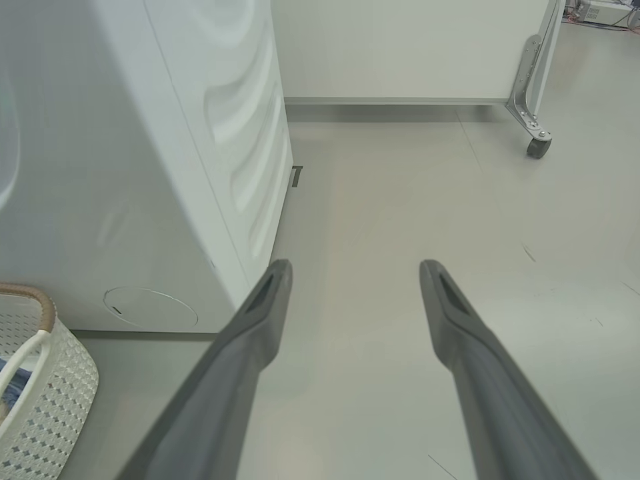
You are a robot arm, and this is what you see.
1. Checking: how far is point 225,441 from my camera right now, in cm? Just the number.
6.1
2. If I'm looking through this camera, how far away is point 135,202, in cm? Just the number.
28.6
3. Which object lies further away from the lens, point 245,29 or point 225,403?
point 245,29
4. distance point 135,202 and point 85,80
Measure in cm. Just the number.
9.6
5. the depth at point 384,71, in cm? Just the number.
80.2
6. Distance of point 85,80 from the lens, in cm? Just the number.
22.1
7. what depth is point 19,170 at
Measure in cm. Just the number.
26.7
